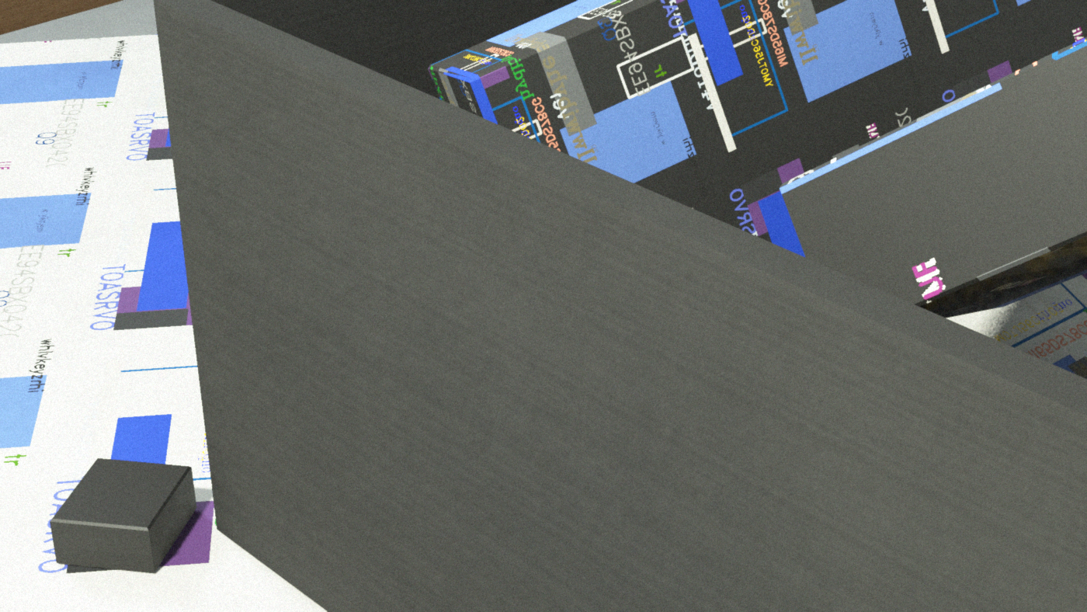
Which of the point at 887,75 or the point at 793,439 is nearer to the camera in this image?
the point at 793,439

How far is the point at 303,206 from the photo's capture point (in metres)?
0.55

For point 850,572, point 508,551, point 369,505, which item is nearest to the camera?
point 850,572

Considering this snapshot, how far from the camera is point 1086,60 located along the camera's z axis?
0.43 meters

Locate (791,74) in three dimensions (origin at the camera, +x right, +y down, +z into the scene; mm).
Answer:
(61, -57, 530)

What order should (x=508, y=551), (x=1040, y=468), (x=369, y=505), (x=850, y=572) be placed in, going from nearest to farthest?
(x=1040, y=468) < (x=850, y=572) < (x=508, y=551) < (x=369, y=505)

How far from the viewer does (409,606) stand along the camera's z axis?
57.5cm

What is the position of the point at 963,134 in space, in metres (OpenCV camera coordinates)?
(0.087, -0.036, 0.446)

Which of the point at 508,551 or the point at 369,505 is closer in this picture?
the point at 508,551

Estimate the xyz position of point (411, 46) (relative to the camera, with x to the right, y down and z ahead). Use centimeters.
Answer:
(-3.9, -7.6, 62.6)

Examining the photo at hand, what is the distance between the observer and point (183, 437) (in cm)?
70.7

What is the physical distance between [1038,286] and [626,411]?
0.11m

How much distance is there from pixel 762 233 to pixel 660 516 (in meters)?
0.10

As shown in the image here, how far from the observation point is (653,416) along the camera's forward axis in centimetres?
46.3

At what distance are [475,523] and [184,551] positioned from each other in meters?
0.15

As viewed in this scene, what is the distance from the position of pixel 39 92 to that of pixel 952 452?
0.68 m

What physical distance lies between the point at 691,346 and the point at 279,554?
22.0 centimetres

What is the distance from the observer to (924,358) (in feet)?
1.29

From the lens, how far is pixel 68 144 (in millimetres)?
932

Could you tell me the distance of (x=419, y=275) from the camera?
20.35 inches

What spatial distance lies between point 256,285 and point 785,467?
0.655 ft

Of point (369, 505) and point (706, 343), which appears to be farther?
point (369, 505)

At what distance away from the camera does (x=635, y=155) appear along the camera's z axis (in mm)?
521
